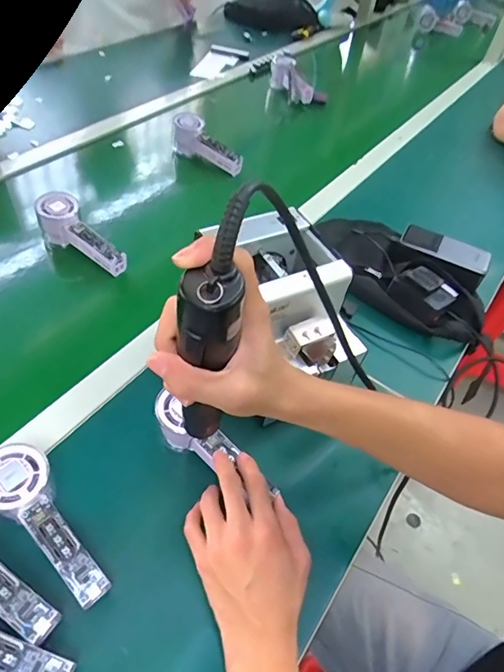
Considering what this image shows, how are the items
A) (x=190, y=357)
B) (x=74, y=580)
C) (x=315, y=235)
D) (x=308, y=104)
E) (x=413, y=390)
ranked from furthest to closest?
(x=308, y=104), (x=413, y=390), (x=315, y=235), (x=74, y=580), (x=190, y=357)

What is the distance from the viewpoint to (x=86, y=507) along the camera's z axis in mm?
417

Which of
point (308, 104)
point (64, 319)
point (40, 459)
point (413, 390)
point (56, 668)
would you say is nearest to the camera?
point (56, 668)

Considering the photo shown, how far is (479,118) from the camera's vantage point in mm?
1042

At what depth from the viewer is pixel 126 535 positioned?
419 mm

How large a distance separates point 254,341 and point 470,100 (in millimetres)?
1002

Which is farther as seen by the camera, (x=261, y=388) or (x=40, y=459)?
(x=40, y=459)

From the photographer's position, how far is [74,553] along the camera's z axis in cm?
37.7

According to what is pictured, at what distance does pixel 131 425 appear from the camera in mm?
455

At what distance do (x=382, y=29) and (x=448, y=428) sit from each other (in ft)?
7.576

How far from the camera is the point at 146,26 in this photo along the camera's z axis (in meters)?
1.454

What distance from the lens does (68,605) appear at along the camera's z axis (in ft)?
1.249

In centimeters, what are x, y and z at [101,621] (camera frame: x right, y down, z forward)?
(-12.5, 23.9, 38.3)

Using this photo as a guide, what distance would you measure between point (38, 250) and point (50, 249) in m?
0.029

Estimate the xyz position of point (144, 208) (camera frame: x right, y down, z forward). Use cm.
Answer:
(-18.2, -21.6, 77.7)

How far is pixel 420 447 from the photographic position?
358 mm

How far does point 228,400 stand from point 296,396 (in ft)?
0.213

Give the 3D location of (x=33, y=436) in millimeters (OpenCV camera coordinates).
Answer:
(-196, 90, 412)

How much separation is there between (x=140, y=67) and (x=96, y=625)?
1.529 m

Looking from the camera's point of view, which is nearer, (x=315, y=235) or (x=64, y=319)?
(x=315, y=235)

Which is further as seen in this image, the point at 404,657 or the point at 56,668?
the point at 404,657

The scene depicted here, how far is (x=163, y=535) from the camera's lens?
0.428m

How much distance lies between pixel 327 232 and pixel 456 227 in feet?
2.330
